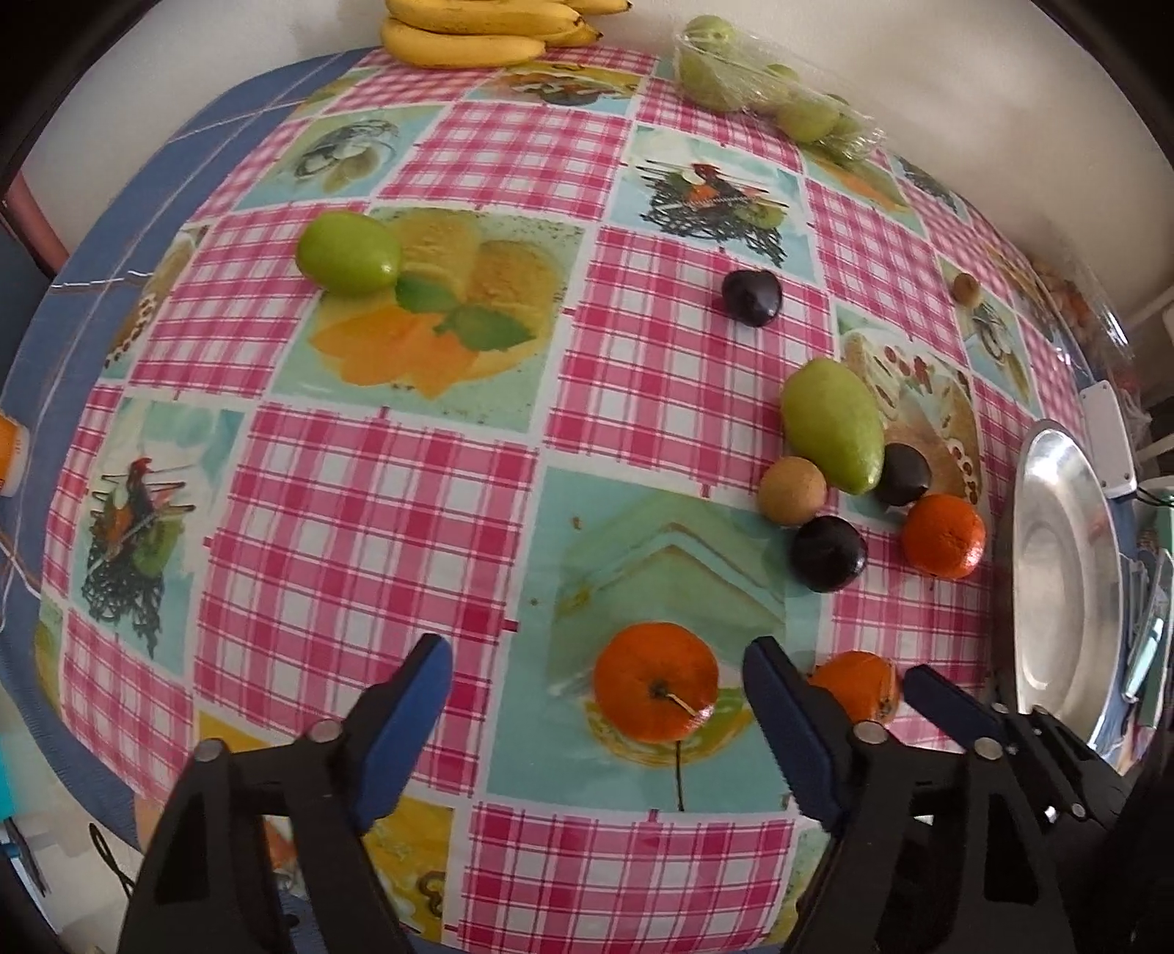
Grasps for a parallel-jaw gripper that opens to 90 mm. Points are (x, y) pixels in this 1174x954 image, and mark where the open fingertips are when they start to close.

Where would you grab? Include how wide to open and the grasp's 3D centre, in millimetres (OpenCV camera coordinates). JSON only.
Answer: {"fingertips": [[313, 319], [396, 227]], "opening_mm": 60, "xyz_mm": [-104, -108, 154]}

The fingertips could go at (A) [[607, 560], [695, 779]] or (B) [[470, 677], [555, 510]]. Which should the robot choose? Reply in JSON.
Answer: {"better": "A", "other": "misses"}

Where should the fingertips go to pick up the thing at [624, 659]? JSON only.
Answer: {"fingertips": [[601, 757], [690, 598]]}

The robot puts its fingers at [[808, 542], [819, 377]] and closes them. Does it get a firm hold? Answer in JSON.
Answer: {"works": false, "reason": "finger_hits_object"}

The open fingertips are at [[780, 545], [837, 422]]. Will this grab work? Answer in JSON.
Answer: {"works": false, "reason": "finger_hits_object"}

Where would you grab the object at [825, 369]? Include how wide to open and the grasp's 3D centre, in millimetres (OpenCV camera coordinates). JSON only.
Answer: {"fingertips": [[738, 448], [874, 506]], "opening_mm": 67, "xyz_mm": [84, -14, 159]}

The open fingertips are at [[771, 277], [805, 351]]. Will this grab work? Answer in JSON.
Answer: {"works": false, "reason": "slips"}

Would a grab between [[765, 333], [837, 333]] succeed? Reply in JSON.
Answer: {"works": false, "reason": "finger_hits_object"}

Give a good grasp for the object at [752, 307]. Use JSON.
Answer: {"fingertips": [[704, 303], [786, 312]]}

